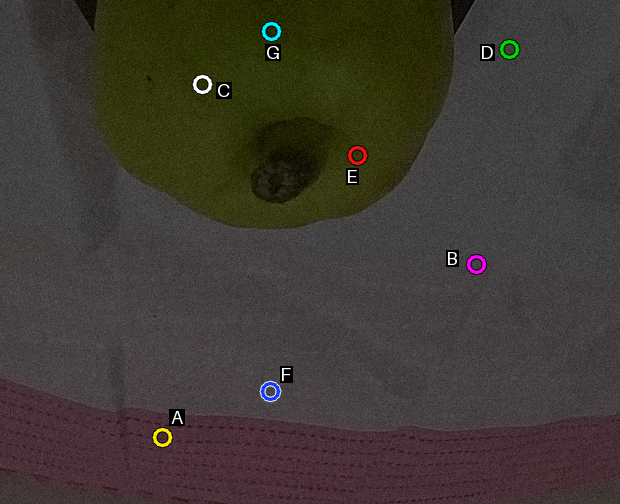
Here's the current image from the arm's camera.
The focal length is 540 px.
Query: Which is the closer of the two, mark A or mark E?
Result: mark E
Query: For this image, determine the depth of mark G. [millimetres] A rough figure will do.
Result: 66
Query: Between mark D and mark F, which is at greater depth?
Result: mark F
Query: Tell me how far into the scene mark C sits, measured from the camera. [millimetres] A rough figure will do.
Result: 69
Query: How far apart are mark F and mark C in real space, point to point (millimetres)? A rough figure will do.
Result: 187
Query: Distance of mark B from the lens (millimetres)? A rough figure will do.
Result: 181
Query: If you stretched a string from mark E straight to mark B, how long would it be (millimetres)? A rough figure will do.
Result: 116
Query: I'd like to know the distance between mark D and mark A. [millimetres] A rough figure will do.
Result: 248
